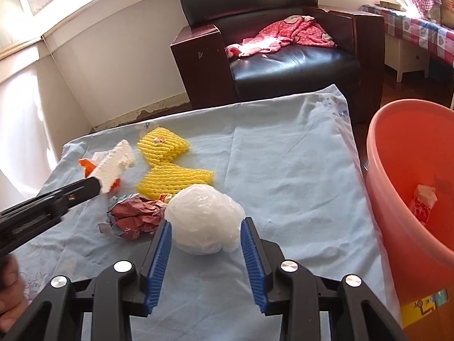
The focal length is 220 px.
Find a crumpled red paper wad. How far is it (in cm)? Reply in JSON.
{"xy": [136, 215], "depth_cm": 20.8}
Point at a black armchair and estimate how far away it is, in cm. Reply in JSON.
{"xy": [294, 69], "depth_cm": 72.6}
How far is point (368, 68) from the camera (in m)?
0.675
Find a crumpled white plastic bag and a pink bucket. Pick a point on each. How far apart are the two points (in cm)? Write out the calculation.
Crumpled white plastic bag: pixel (203, 218), depth ≈ 15.9 cm
Pink bucket: pixel (384, 154), depth ≈ 19.9 cm
Gap in the image plane ≈ 22.0 cm
Depth gap = 19.9 - 15.9 = 4.0 cm
Distance = sqrt(gap in the image plane^2 + depth gap^2) = sqrt(22.0^2 + 4.0^2) = 22.4 cm
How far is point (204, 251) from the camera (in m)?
0.165
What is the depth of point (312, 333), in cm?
4.4
